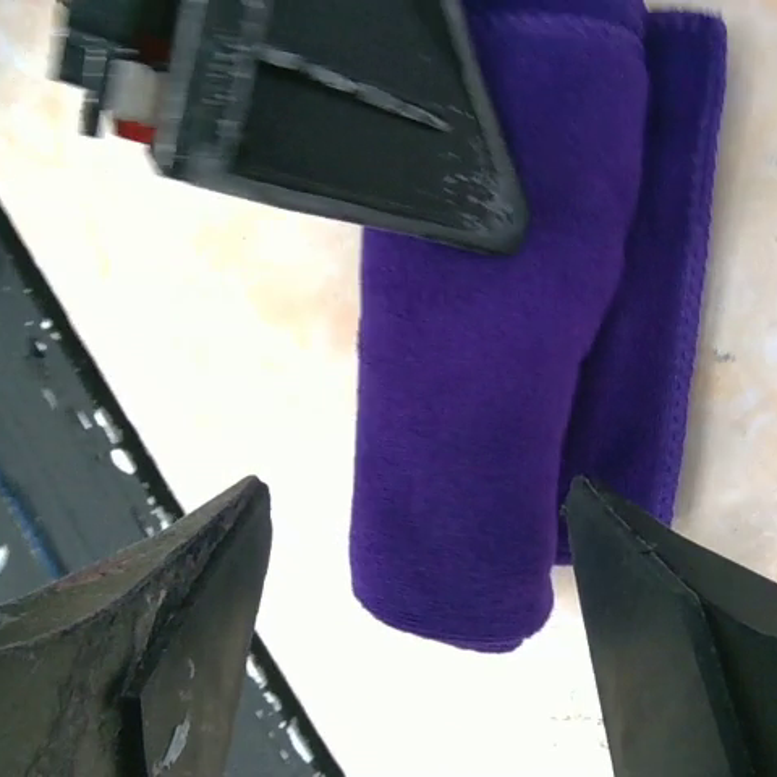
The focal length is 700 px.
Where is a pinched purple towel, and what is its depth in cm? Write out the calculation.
Location: (530, 347)
Opposite edges: (362, 305), (696, 339)
Apparent span = sqrt((696 - 362)^2 + (339 - 305)^2) = 336 px
True span ≈ 8.7 cm
Depth = focal length * true span / apparent span = 700 * 8.7 / 336 = 18.1 cm
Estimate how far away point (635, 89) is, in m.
0.16
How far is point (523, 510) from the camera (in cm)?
17.4
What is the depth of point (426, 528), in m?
0.17
